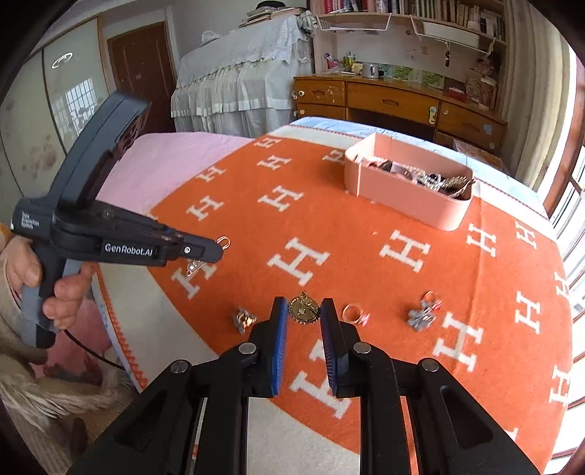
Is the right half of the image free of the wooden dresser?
no

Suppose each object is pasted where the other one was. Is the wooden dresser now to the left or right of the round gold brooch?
left

